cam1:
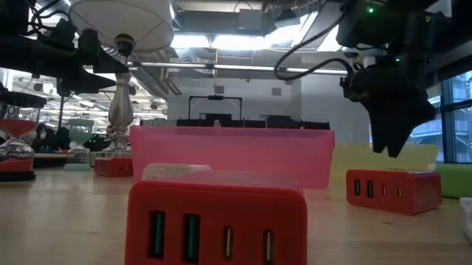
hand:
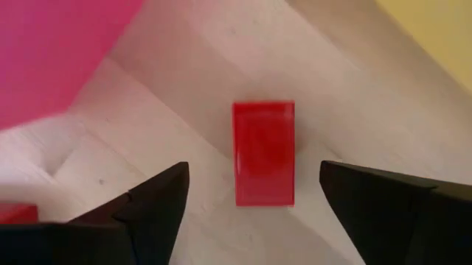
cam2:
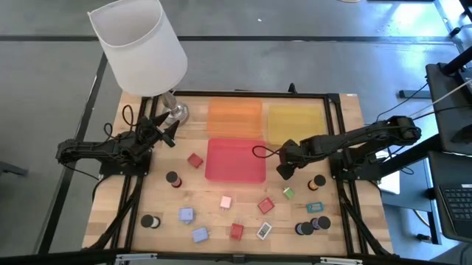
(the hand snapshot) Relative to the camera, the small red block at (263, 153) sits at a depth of five inches.
